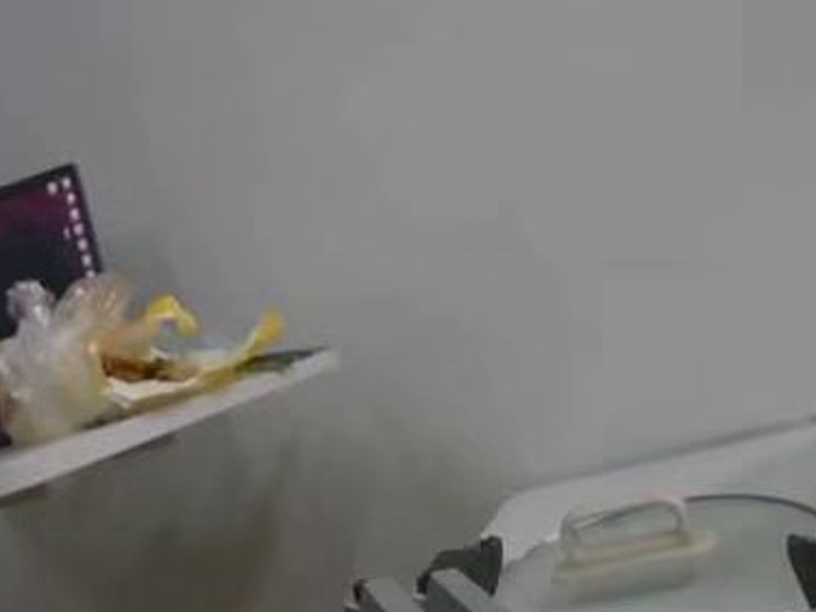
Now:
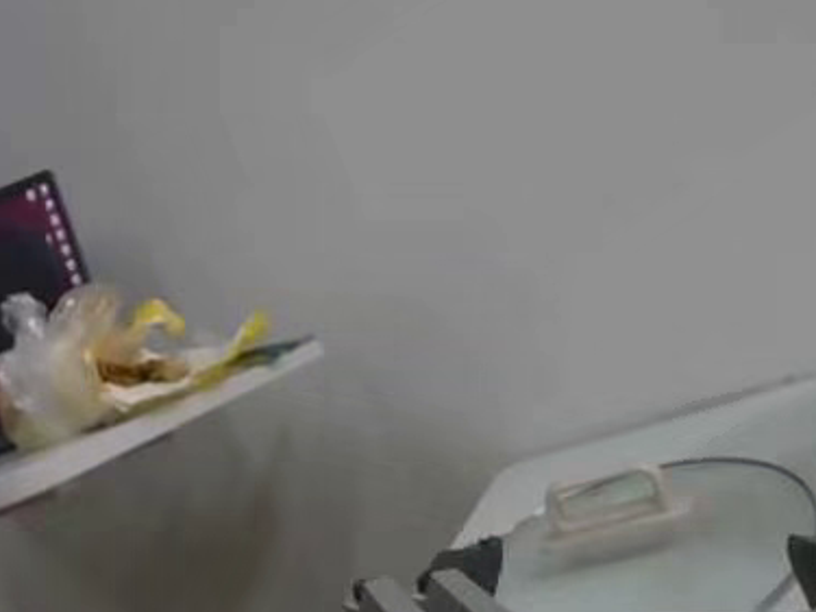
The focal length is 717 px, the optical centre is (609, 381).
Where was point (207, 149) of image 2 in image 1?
[234, 151]
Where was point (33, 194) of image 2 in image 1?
[55, 188]
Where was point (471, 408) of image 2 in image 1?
[483, 429]
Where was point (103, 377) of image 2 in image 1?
[106, 372]
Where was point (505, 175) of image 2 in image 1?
[534, 192]
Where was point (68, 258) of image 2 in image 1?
[85, 253]
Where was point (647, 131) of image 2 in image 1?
[681, 155]
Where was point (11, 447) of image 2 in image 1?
[7, 441]
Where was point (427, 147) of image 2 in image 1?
[456, 159]
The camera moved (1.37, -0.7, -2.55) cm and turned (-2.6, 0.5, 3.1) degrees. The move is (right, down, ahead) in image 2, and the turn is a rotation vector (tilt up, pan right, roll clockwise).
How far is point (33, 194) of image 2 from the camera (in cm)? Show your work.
Match in image 1: (55, 188)
Lens distortion: too large to triangulate
Depth by eye ≈ 73.3 cm
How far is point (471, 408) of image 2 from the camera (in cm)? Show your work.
Match in image 1: (483, 429)
Lens distortion: small
Corrected for the turn = (483, 429) rotated by (2.6, -0.5, -3.1) degrees = (479, 403)
Shift in x = 479 − 471 = 8 px, too small to triangulate
Depth by eye ≈ 83.9 cm
